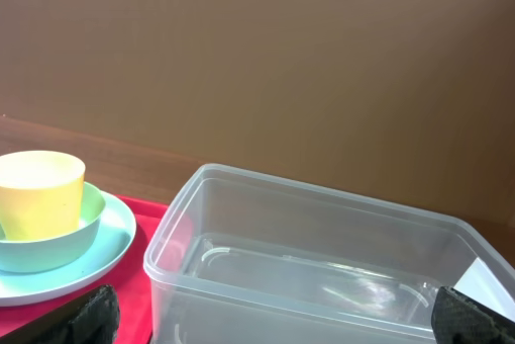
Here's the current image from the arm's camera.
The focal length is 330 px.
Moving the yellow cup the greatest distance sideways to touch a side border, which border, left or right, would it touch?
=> right
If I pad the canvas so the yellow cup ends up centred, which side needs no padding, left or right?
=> right
